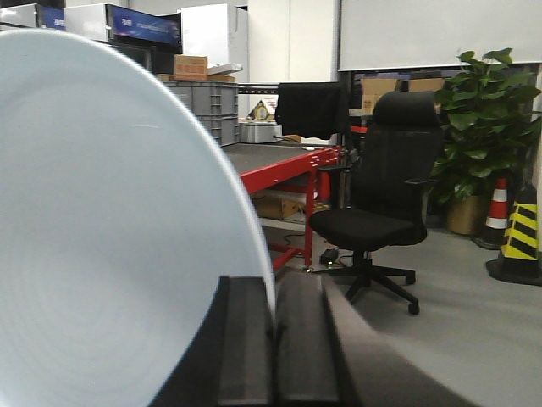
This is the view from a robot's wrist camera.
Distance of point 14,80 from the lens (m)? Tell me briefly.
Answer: Looks like 0.162 metres.
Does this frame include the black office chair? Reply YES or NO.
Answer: YES.
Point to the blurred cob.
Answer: There isn't a blurred cob in this view.
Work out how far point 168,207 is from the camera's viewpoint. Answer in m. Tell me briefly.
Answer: I'd estimate 0.147 metres.
